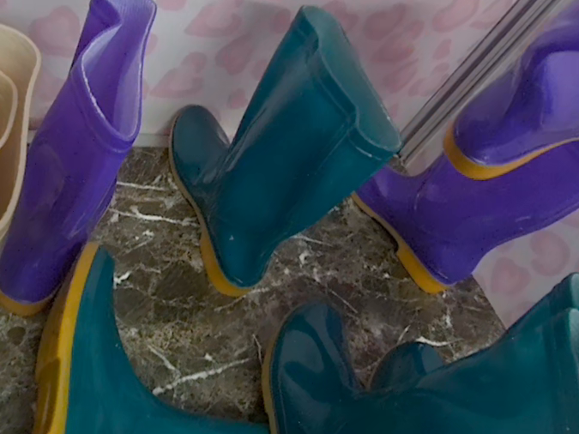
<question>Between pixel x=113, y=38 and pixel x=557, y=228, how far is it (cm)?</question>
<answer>72.6 cm</answer>
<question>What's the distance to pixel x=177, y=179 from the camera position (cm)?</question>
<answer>71.1 cm</answer>
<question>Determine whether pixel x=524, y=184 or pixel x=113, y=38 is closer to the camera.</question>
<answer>pixel x=113, y=38</answer>
